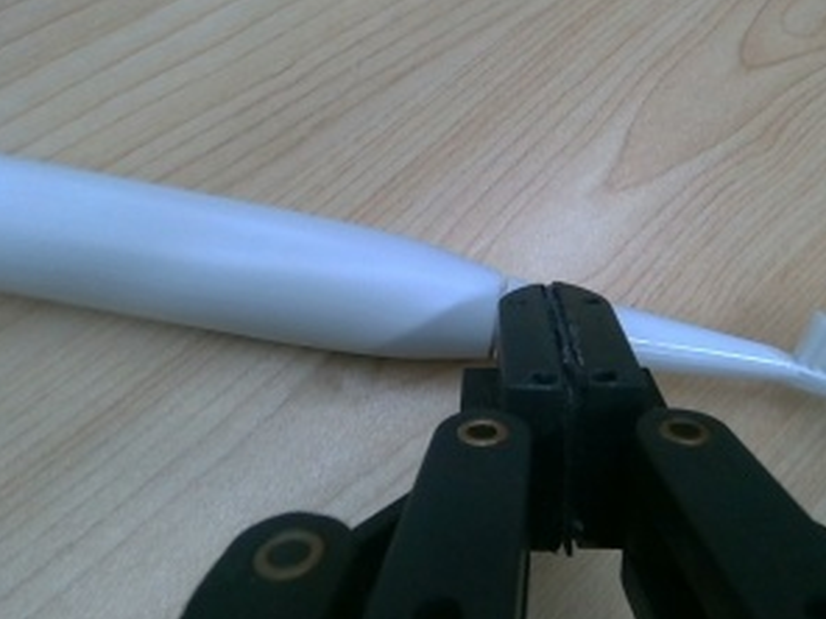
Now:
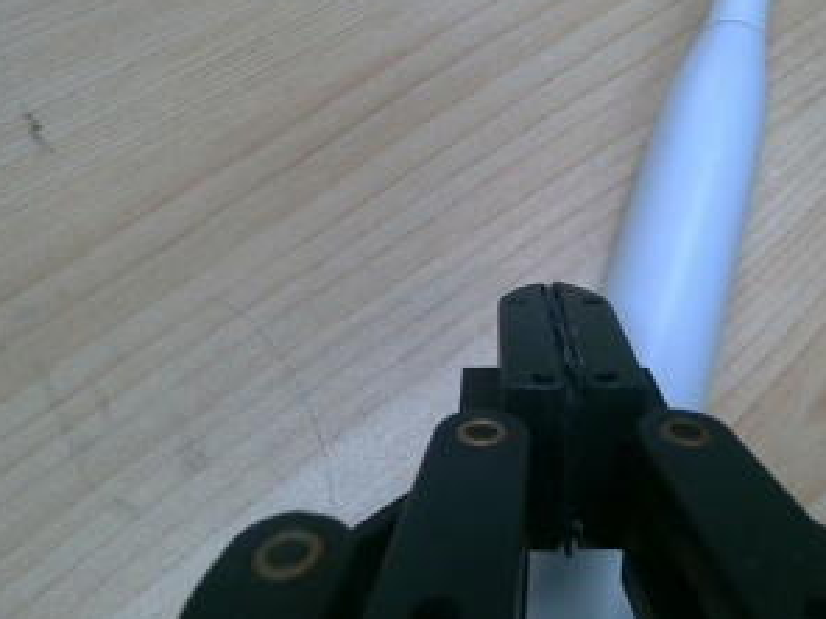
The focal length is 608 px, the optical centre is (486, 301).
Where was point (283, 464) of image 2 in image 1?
out of view
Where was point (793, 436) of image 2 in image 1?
[332, 425]
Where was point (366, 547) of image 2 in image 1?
on the gripper
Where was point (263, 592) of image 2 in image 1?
on the gripper
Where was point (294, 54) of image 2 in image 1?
out of view
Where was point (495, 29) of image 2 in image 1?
[67, 7]
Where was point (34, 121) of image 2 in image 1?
out of view
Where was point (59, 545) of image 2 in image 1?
out of view
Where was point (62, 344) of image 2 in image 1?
out of view
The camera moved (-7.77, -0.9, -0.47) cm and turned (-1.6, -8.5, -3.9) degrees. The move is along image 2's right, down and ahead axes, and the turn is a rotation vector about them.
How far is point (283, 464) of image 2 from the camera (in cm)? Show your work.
In image 1: out of view, so can't triangulate
Depth by eye ≈ 12.7 cm
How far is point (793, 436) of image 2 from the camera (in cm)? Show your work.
In image 1: (332, 425)
Lens distortion: small
Without the rotation = (332, 425) rotated by (1.6, 8.5, 3.9) degrees = (418, 397)
Parallax in x = 418 - 793 = -375 px
Pixels from centre = 418 - 486 = -68 px
Depth = (focal length · move right - pixels from centre · move ahead) / parallax = (608 · (-7.77) - (-68) · (-0.47)) / (-375) = (-4724.16 - 31.96) / (-375) = -4756.12 / (-375) = 12.7 cm
